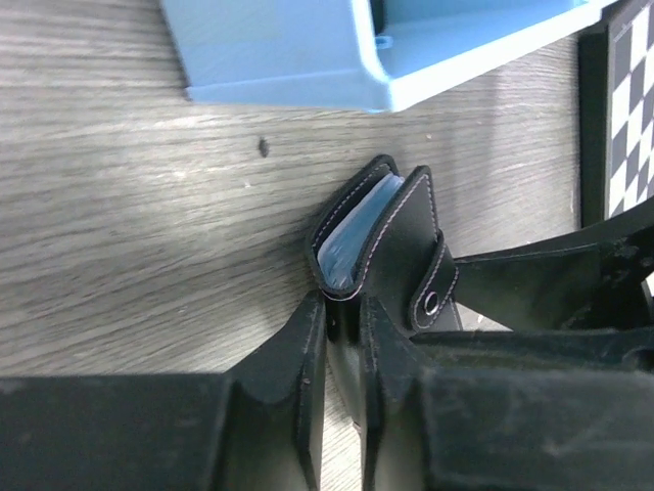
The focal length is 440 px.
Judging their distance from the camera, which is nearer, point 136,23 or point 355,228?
point 136,23

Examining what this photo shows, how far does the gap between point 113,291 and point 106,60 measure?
57 mm

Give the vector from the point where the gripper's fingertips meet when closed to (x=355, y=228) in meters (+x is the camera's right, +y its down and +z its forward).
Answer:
(0.006, -0.025, 0.003)

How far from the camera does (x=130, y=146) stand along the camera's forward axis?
0.114 metres

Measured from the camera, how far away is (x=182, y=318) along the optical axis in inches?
5.27

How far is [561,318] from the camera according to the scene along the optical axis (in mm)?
195

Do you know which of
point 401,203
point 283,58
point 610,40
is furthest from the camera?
point 610,40

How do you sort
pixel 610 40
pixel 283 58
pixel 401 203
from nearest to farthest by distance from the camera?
pixel 283 58 < pixel 401 203 < pixel 610 40

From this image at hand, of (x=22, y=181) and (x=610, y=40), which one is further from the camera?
(x=610, y=40)

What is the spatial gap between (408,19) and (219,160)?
7.1cm

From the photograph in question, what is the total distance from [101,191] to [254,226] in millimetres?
47

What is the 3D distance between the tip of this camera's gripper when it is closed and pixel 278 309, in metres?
0.024

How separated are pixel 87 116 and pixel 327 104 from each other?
2.50 inches

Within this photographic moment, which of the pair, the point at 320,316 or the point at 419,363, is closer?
the point at 419,363

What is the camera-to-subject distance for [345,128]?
16.2cm

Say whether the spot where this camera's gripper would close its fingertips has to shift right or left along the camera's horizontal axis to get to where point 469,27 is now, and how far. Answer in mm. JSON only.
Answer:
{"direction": "right", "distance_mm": 30}

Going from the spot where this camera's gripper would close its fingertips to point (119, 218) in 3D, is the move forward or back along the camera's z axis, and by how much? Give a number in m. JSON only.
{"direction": "back", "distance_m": 0.034}

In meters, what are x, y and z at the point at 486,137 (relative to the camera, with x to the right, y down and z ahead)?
(0.086, -0.058, 0.232)

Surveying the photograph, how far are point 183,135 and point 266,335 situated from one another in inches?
2.88

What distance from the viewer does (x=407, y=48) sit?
95 mm

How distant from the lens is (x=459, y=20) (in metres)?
0.118

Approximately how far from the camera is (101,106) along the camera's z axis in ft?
0.353

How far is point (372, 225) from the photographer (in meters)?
0.154

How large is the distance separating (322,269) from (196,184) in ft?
0.154

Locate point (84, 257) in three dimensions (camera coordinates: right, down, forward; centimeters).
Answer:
(-6.0, 0.3, 11.2)

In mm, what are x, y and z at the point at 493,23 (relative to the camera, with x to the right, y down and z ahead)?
(38, -51, 100)

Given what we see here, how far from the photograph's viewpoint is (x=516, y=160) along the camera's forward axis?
261 mm
